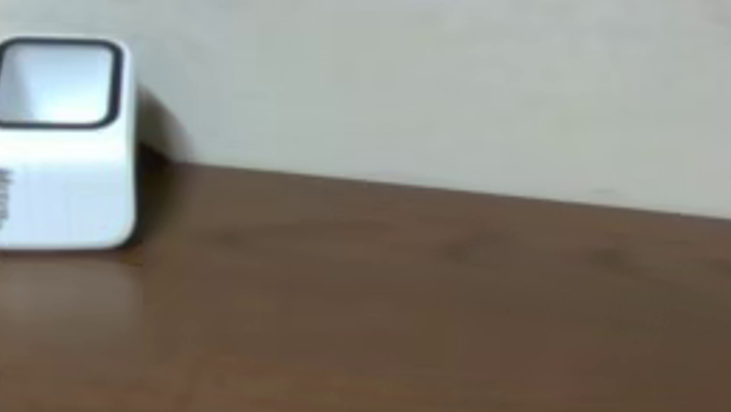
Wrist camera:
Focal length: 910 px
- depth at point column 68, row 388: 39.4 centimetres
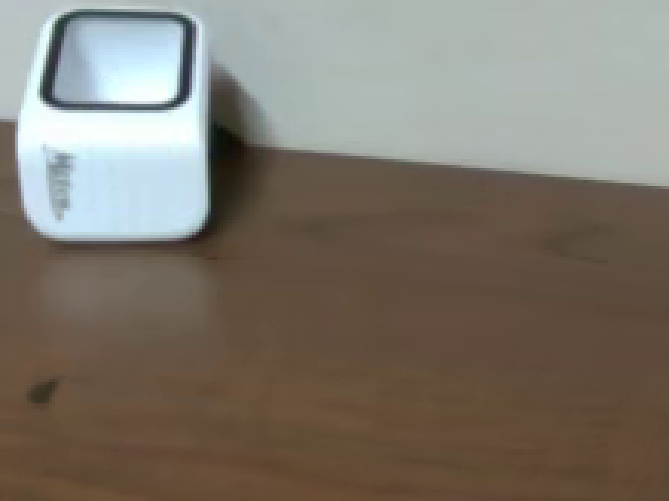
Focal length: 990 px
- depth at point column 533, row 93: 58.7 centimetres
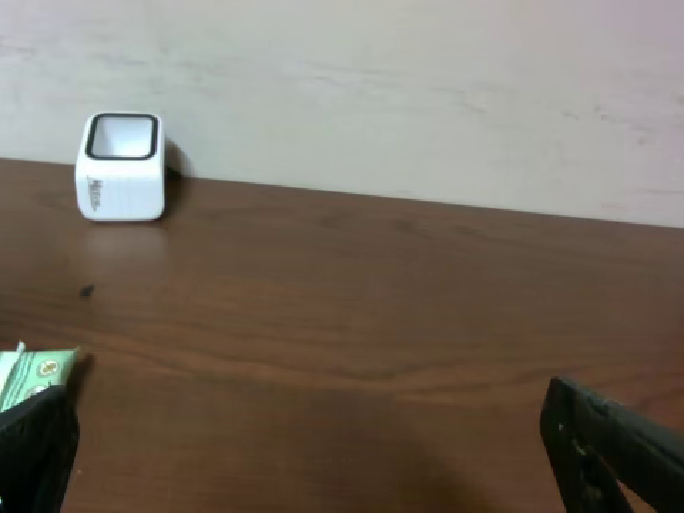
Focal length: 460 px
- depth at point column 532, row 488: 27.9 centimetres
